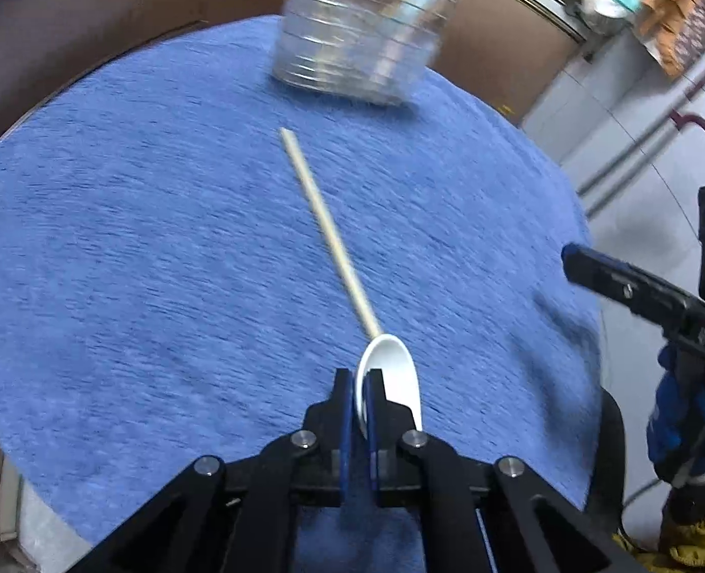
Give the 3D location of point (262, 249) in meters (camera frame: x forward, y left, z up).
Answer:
(0.151, 0.045, 0.019)

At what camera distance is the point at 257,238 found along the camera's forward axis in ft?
0.50

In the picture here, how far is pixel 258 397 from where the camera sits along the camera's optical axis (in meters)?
0.12

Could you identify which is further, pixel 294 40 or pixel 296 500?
pixel 294 40

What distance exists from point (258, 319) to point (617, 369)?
2.222ft

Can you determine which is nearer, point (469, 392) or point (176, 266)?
point (176, 266)

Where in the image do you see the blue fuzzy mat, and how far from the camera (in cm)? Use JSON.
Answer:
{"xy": [136, 258], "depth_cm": 12.5}

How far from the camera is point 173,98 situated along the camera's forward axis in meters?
0.19

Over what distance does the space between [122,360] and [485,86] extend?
4.037ft

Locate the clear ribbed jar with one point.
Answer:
(354, 50)

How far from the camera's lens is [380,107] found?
26.6 centimetres

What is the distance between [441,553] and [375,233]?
16.2cm

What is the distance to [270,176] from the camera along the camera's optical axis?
17.7 centimetres

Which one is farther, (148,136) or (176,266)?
(148,136)

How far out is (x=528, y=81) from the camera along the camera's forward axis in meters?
0.81

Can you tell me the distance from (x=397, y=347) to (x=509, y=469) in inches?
3.28

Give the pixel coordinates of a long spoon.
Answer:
[390, 375]

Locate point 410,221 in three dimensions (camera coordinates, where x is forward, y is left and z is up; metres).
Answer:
(0.197, -0.037, 0.042)

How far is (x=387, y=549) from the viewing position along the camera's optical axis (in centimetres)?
9.9

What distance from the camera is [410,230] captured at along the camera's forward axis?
19.3 cm
